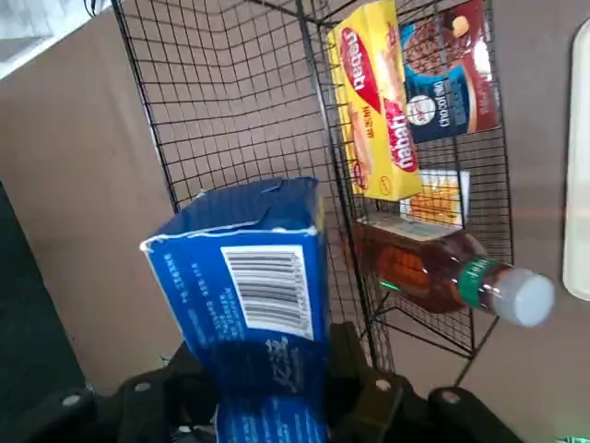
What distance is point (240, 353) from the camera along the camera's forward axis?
0.11 metres

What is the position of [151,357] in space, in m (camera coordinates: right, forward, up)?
(-0.474, 1.150, -0.429)

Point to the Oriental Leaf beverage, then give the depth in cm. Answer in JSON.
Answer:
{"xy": [419, 263], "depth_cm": 33.0}

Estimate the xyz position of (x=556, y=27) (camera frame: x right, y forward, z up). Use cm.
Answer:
(32.3, 44.3, 24.7)

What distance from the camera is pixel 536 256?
0.53 metres

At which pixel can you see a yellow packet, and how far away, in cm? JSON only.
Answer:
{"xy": [369, 102], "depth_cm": 37.8}

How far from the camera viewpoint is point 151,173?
0.87 metres

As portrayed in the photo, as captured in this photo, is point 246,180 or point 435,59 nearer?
point 435,59

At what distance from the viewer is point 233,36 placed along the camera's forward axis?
2.158 ft

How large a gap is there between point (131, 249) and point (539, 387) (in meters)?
1.00

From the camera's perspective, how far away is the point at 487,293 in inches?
10.63

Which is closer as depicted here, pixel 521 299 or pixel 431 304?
pixel 521 299

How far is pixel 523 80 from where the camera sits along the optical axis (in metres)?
0.47

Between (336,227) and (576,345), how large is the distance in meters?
0.42

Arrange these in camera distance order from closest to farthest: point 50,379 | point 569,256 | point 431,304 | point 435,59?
point 431,304 < point 435,59 < point 569,256 < point 50,379

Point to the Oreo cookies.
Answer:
(268, 287)

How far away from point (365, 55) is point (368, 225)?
0.592 feet

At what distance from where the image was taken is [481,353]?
2.022 ft

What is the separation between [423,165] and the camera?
0.56 meters

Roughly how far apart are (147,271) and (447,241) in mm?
898
